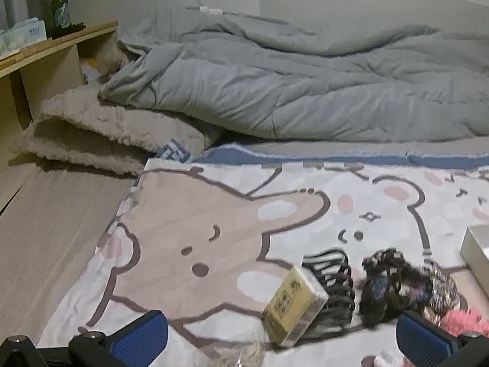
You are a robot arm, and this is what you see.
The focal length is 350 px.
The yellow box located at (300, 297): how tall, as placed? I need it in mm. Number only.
68
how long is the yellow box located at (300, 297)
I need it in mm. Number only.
84
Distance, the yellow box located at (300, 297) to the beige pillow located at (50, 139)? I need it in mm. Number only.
736
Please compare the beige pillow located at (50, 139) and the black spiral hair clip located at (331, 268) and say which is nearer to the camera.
black spiral hair clip
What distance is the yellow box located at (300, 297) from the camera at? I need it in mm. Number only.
359
